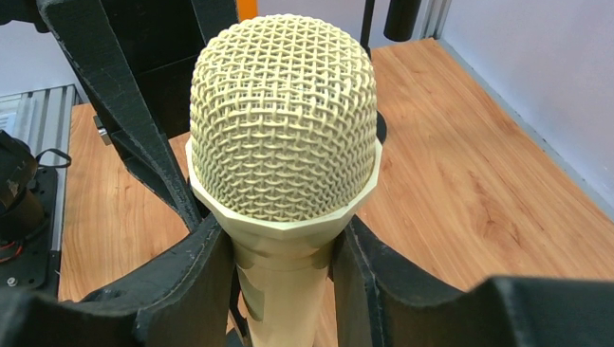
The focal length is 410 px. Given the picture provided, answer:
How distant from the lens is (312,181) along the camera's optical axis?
86 mm

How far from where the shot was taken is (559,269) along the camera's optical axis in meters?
0.510

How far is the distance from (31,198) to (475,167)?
24.02 inches

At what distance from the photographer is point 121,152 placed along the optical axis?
8.23 inches

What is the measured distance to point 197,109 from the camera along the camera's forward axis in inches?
3.46

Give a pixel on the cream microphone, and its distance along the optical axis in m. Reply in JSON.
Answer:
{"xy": [283, 125], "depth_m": 0.079}

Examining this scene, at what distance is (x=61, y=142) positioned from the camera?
626 millimetres

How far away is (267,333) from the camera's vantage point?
160 mm

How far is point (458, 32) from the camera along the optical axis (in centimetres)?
81.4

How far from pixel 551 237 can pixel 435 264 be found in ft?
0.531

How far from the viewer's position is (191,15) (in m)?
0.182

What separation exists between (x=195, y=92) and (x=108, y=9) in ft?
0.341

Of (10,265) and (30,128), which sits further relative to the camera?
(30,128)

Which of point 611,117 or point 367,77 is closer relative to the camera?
point 367,77

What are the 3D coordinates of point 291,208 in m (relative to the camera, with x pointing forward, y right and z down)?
(0.089, -0.003, 0.008)

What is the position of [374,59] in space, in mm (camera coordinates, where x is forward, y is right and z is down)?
(788, 128, -220)

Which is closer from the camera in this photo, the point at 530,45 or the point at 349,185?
the point at 349,185

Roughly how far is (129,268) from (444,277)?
384mm
